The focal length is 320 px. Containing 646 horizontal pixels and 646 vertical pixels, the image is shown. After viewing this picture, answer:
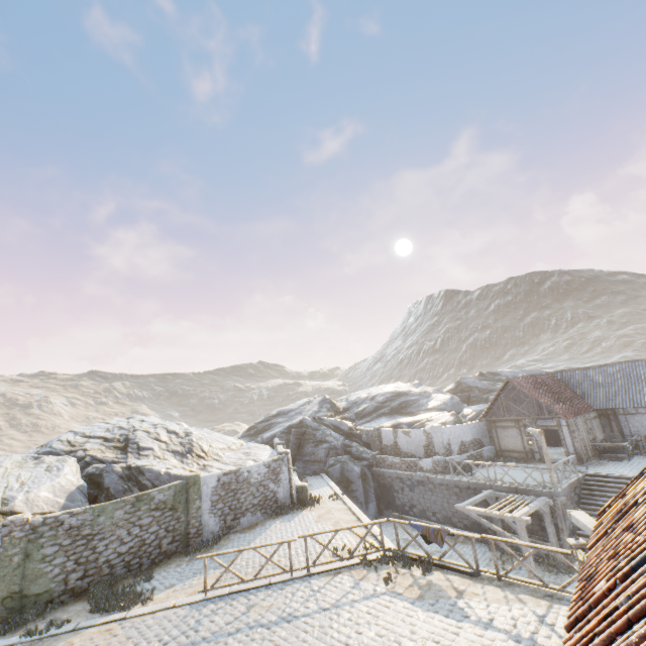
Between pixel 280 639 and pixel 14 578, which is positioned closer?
pixel 280 639

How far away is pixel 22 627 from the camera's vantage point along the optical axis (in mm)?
10492

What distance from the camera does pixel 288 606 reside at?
984 centimetres

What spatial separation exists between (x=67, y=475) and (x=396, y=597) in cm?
1556

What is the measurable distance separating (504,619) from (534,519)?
11708 millimetres

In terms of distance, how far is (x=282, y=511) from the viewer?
1844 cm

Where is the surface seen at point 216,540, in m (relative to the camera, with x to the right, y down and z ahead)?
(-5.02, 10.26, 15.23)

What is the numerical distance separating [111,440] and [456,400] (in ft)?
116

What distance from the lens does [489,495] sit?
18281mm

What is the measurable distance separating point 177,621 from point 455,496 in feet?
57.1

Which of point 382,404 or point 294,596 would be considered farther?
point 382,404

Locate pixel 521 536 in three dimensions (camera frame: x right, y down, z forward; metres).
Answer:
(8.98, 9.67, 14.62)

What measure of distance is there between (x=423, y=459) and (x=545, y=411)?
353 inches

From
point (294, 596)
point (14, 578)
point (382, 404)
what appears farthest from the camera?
point (382, 404)

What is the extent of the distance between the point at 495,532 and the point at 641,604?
66.1 feet

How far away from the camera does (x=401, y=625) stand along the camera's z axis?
842 centimetres

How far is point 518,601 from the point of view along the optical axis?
28.8ft

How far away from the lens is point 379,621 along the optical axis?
868 cm

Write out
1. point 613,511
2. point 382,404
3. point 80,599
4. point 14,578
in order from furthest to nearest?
point 382,404 → point 80,599 → point 14,578 → point 613,511

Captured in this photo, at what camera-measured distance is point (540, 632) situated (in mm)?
7613

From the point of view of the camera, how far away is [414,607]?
907 cm

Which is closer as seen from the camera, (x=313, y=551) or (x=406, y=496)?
(x=313, y=551)

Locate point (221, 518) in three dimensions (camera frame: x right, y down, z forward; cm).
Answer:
(-513, 988, 1634)
